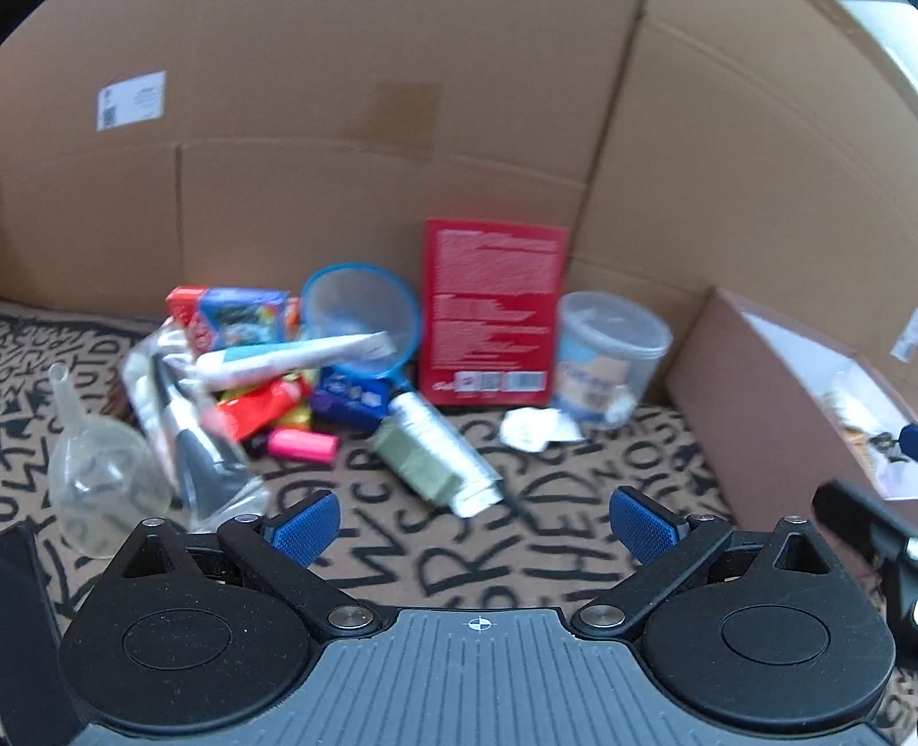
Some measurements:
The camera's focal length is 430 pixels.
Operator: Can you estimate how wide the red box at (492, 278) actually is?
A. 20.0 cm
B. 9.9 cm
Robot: B
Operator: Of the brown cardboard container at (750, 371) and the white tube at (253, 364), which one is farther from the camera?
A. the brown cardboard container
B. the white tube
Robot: A
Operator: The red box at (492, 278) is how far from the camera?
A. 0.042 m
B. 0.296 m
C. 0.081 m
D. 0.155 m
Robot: B
